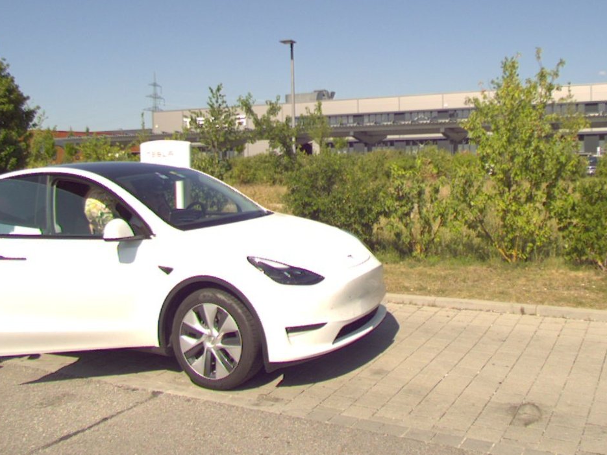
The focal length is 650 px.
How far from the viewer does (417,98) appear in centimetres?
7139

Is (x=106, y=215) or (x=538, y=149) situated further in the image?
(x=538, y=149)

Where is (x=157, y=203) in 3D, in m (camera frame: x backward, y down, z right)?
(-6.19, -0.23, -1.39)

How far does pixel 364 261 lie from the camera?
520 cm

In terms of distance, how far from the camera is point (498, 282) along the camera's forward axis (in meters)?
7.81

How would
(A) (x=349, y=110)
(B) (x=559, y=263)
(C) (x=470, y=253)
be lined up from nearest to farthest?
(B) (x=559, y=263), (C) (x=470, y=253), (A) (x=349, y=110)

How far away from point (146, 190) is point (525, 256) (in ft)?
16.0

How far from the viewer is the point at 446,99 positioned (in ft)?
230

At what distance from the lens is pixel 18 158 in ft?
63.3

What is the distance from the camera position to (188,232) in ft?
16.5

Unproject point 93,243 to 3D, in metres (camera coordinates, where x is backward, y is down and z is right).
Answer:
(-4.72, 0.11, -1.52)

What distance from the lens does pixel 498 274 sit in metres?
8.22

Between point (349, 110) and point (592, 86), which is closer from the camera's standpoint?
point (592, 86)

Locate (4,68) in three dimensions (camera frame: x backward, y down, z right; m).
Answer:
(-18.47, -4.49, -8.66)

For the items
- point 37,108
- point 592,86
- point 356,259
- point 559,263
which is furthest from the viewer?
point 592,86

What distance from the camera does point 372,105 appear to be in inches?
2904

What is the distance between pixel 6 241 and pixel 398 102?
7042cm

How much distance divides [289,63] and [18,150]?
858 centimetres

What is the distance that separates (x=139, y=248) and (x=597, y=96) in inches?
2653

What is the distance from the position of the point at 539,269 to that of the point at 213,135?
87.4 feet

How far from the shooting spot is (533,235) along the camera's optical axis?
815 cm

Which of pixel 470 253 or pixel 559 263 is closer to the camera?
pixel 559 263

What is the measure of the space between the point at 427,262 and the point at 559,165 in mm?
2187
